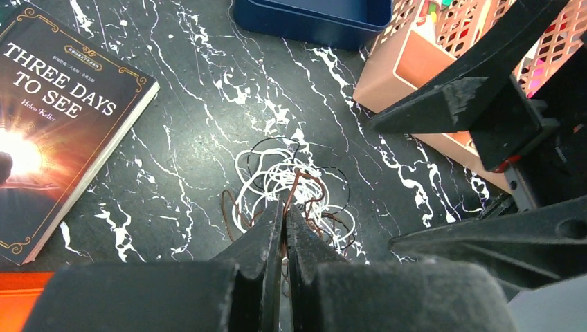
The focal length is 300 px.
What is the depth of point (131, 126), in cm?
31.1
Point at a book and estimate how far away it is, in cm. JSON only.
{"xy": [76, 96], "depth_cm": 29.2}
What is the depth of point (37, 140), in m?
0.28
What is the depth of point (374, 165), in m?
0.40
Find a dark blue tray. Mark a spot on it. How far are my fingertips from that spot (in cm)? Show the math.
Where the fingertips would meet: at (283, 204), depth ~ 14.9 cm
Dark blue tray: at (335, 23), depth ~ 34.3 cm
Ahead = object depth - fingertip depth = 34.3 - 14.9 = 19.4 cm
Right of the fingertips ~ 5.7 cm
Down from the fingertips ~ -18.5 cm
Straight-line distance = sqrt(ahead**2 + right**2 + down**2) = sqrt(19.4**2 + 5.7**2 + (-18.5)**2) = 27.4 cm
